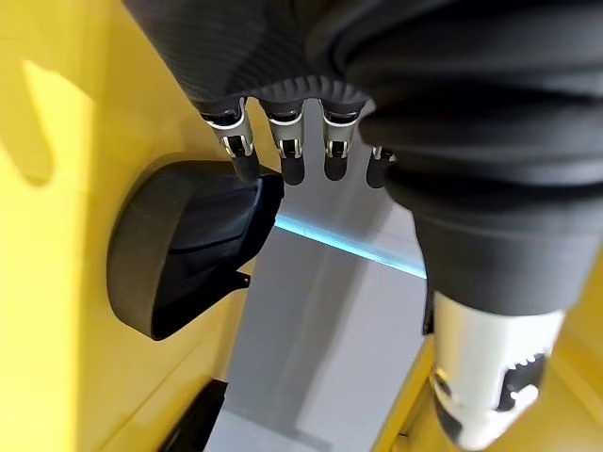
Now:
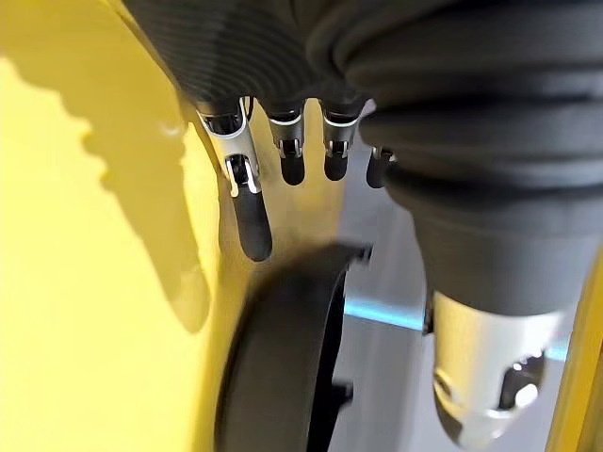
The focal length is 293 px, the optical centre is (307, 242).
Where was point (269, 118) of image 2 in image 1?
on the gripper
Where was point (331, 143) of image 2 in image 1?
on the gripper
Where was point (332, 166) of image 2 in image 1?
on the gripper
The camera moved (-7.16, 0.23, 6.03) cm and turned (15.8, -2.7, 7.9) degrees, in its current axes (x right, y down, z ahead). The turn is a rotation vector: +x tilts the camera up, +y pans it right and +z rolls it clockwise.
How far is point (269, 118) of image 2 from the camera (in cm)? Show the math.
In image 1: it moves with the camera, so can't triangulate
Depth by eye: about 13.8 cm
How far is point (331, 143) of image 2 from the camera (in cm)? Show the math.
In image 1: it moves with the camera, so can't triangulate
Depth by eye: about 15.6 cm
